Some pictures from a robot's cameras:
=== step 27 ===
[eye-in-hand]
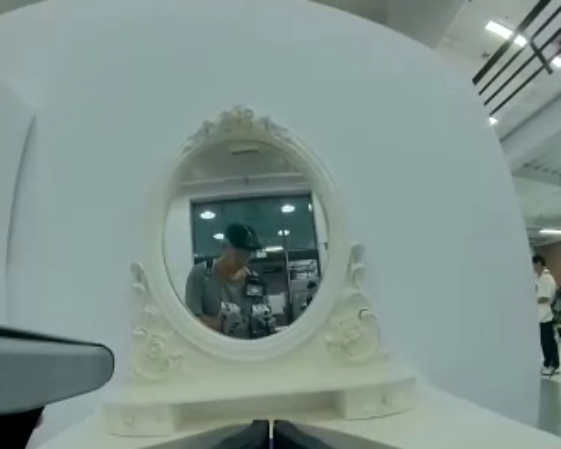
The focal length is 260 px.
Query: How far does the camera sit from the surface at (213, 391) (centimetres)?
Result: 44
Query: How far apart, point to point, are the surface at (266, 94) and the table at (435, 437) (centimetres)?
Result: 100
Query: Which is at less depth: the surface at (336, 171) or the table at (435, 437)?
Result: table at (435, 437)
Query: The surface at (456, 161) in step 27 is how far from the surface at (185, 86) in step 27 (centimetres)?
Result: 95
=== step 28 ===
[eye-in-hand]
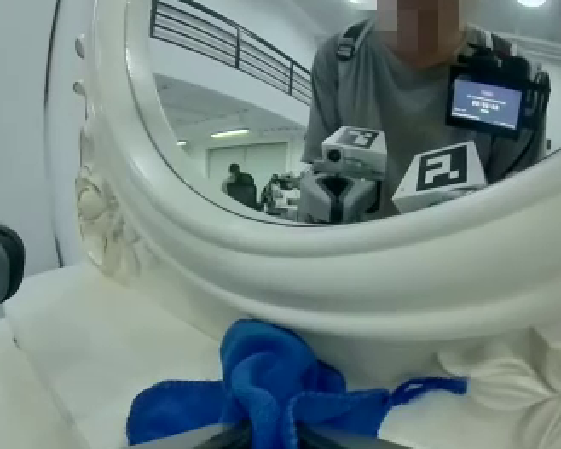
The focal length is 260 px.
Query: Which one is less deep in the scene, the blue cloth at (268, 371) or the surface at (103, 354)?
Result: blue cloth at (268, 371)
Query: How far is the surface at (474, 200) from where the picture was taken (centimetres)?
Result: 8
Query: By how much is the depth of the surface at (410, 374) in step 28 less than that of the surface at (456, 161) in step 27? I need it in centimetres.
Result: 73
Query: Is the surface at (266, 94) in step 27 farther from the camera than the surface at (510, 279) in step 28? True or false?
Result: true
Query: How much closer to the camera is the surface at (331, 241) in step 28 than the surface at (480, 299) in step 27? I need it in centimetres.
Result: 57
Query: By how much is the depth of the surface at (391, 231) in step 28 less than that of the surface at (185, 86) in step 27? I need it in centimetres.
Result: 76
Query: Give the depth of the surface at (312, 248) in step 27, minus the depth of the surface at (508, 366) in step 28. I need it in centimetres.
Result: 63
